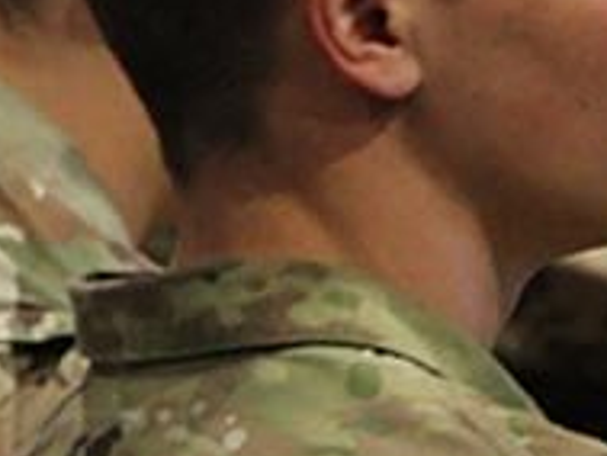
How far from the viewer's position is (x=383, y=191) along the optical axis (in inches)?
177

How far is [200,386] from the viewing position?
4.37 meters

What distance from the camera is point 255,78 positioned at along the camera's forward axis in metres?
4.49

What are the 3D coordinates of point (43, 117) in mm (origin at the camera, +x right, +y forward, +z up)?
(-119, 5277, 51)

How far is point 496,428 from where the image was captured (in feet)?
14.5

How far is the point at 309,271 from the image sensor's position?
14.5 ft

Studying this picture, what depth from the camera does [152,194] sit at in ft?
17.7

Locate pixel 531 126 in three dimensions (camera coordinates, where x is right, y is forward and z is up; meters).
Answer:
(0.09, 4.50, 0.04)

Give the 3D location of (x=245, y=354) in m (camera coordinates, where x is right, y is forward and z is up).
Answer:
(-0.02, 4.38, -0.05)

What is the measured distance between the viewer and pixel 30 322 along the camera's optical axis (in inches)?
201

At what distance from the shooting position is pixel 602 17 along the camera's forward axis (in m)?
4.48

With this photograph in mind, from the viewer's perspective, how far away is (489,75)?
4.49 metres

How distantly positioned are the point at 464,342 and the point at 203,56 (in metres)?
0.15
